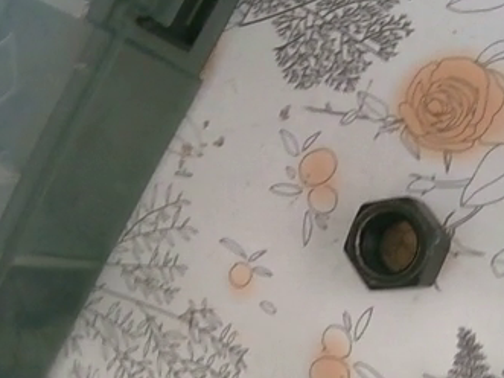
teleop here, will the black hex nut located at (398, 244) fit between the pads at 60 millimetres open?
Yes
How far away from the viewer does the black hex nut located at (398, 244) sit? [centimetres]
15.8 centimetres
